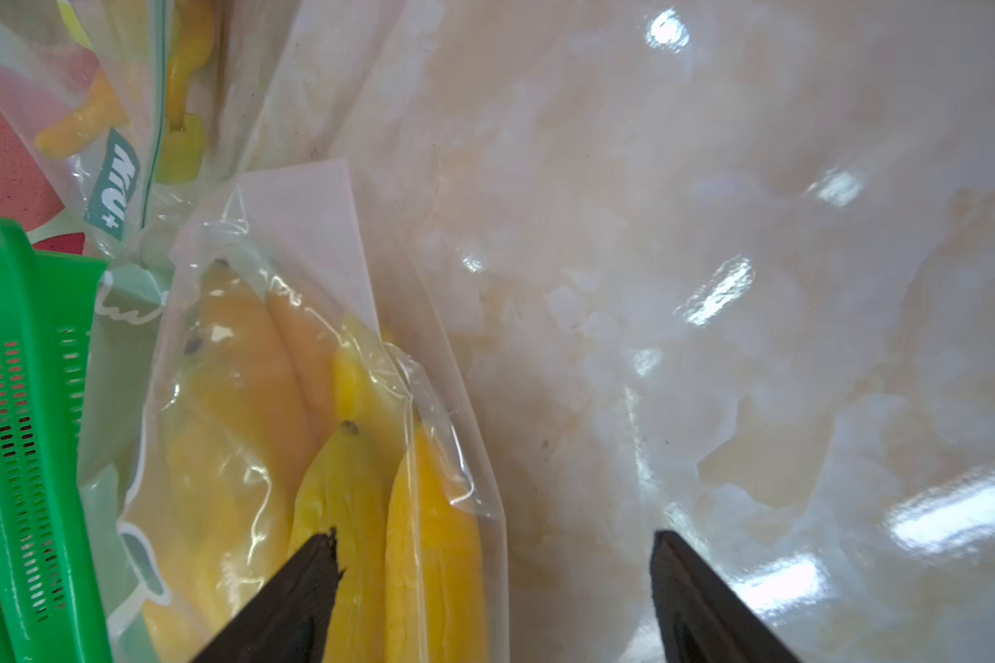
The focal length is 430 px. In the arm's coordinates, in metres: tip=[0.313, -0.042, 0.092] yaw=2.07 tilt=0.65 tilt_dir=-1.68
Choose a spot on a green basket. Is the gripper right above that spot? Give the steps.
Green basket: pixel (20, 295)
Going straight down, the gripper lands at: (602, 437)
Gap right in the image ≈ -0.294 m
Gap up in the image ≈ 0.044 m
Image right, in the arm's axes = (cos(yaw), sin(yaw)) = (cos(2.07), sin(2.07)) = (-0.479, 0.878)
Image up, in the arm's axes = (-sin(yaw), cos(yaw)) = (-0.878, -0.479)
Move = gap right · image right + gap up · image up = -0.294 · (-0.479, 0.878) + 0.044 · (-0.878, -0.479) = (0.102, -0.279) m
Target = tip + move = (0.313, -0.042) + (0.102, -0.279) = (0.415, -0.321) m
Distance to move = √(0.102² + (-0.279)²) = 0.297 m
Lined up (within 0.02 m)? 0.297 ≥ 0.02, so no
